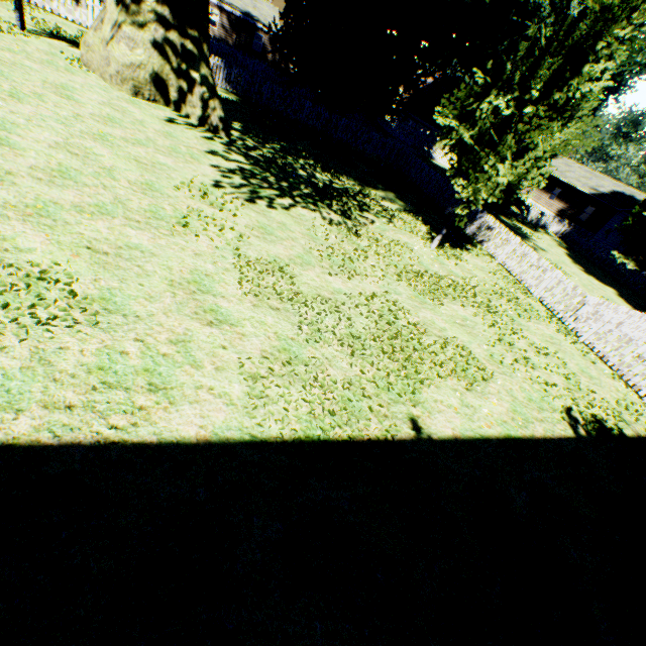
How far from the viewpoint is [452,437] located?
17.3 ft

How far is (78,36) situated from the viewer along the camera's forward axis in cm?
1399

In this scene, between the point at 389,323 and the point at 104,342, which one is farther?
the point at 389,323

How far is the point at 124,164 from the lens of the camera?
7.46 metres

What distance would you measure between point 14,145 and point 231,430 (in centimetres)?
718

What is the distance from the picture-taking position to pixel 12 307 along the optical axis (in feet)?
12.6

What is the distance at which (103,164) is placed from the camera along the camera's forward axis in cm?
708

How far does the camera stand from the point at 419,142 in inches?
1480

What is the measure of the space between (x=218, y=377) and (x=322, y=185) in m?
11.2

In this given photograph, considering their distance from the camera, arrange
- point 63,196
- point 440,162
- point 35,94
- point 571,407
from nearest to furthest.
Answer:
point 63,196 < point 571,407 < point 35,94 < point 440,162

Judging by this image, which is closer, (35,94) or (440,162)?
(35,94)

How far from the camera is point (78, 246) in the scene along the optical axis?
498cm

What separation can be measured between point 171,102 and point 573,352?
1629 centimetres

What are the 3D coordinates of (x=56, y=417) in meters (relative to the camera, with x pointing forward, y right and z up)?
(3.19, -2.64, -0.93)

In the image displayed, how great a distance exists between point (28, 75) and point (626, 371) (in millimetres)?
19654

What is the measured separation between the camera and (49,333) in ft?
12.4

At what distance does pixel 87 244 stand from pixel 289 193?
23.2 ft

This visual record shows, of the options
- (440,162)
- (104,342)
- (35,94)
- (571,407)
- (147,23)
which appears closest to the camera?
(104,342)

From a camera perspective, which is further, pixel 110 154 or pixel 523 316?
pixel 523 316

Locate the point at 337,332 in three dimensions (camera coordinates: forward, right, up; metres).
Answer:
(6.09, 0.28, -0.18)

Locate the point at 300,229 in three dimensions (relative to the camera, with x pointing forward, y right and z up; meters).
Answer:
(9.10, -0.64, 2.63)

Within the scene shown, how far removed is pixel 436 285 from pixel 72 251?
873 centimetres

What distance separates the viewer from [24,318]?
3799 millimetres
